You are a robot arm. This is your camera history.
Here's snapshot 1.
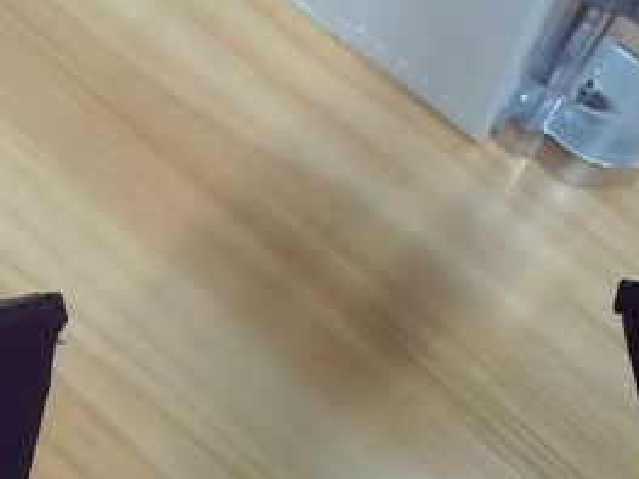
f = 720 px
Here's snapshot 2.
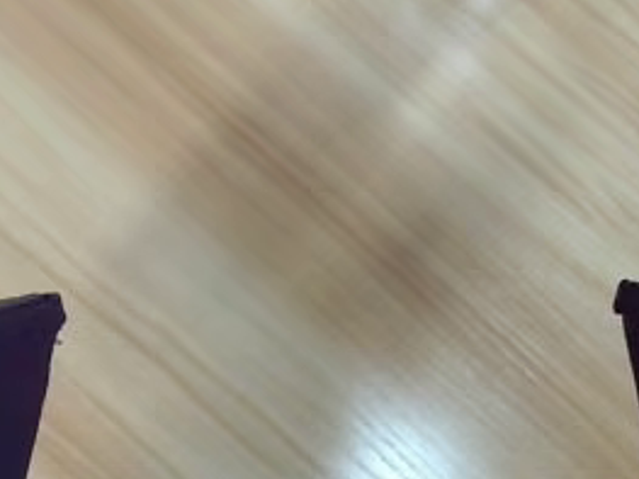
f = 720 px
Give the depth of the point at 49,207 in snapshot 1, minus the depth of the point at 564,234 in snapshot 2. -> 5.6 cm.
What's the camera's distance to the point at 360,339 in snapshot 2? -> Approximately 27.0 cm.
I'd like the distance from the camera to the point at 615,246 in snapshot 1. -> Approximately 31.8 cm.
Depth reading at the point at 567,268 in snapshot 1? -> Approximately 31.6 cm.
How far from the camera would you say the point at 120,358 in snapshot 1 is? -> Approximately 31.2 cm.
